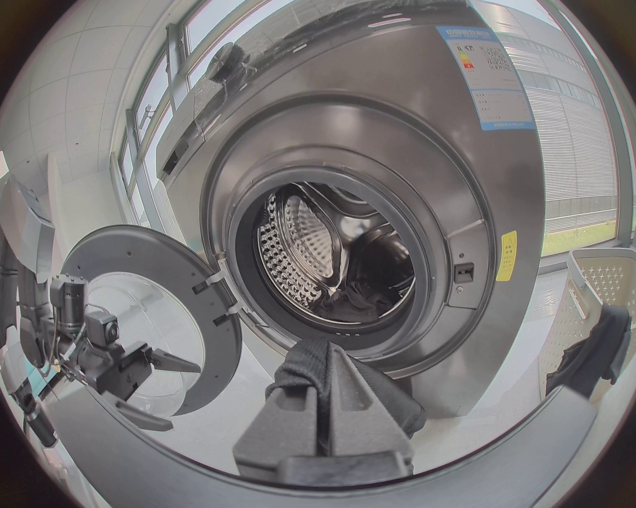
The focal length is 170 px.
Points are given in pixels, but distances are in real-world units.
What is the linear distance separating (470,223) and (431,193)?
1.93 inches

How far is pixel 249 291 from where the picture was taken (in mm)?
313

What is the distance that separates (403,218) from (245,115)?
212 millimetres

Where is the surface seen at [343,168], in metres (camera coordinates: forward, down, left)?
(0.157, -0.083, -0.024)

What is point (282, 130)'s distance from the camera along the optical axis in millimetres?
162

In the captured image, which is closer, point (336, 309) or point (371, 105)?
point (371, 105)

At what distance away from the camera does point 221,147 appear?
0.192 meters

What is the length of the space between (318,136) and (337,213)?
0.315 metres

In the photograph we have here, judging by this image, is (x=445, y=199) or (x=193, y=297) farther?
(x=193, y=297)

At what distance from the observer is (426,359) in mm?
213

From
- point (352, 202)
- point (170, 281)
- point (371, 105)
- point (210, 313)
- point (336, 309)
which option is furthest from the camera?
point (352, 202)

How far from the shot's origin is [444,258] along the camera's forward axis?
0.506 feet

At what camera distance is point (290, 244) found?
0.587 m

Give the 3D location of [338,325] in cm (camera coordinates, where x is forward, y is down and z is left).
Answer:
(34.4, 15.1, -4.2)

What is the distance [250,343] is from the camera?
404 millimetres

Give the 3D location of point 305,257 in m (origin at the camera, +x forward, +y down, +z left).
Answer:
(0.592, 0.014, 0.044)

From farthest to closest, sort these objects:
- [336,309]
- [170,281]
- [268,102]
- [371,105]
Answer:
[336,309] > [170,281] > [268,102] > [371,105]

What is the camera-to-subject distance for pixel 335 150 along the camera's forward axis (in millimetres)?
155

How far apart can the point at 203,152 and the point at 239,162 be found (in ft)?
0.244

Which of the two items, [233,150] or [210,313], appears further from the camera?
[210,313]

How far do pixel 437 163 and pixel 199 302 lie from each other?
15.83 inches

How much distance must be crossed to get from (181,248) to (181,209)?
94 millimetres

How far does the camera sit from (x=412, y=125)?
113mm
